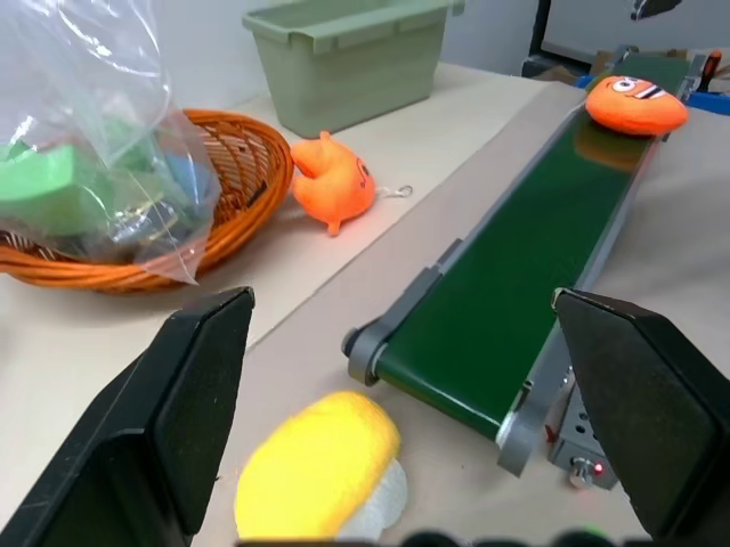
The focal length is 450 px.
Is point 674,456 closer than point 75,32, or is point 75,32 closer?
point 674,456

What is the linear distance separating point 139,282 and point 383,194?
270mm

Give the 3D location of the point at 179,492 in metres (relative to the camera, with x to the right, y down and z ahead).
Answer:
(-0.027, 0.032, 0.065)

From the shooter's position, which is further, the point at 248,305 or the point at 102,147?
the point at 102,147

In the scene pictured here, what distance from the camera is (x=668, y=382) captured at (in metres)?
0.066

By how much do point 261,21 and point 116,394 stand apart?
0.596m

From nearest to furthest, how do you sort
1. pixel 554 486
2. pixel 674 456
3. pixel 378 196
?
pixel 674 456 < pixel 554 486 < pixel 378 196

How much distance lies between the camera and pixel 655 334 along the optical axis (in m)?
0.072

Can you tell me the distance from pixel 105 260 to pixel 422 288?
0.244m

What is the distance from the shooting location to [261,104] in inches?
27.24

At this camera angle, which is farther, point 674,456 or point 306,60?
point 306,60

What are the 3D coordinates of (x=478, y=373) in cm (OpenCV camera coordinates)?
(6.4, 5.5, 25.3)

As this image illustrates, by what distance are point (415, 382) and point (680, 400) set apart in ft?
0.639

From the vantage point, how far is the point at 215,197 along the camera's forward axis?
1.256 feet

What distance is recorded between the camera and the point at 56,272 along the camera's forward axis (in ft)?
1.078

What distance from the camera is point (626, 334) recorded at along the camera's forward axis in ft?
0.250

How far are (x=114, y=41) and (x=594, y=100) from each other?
1.476ft

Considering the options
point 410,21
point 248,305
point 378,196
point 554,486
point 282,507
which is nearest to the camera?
point 248,305

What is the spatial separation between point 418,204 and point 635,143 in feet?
0.745

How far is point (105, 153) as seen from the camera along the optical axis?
336 mm

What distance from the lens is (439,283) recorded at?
12.20 inches

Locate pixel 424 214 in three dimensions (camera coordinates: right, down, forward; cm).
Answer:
(6.3, -6.5, 47.6)

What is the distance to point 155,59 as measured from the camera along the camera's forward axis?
348mm
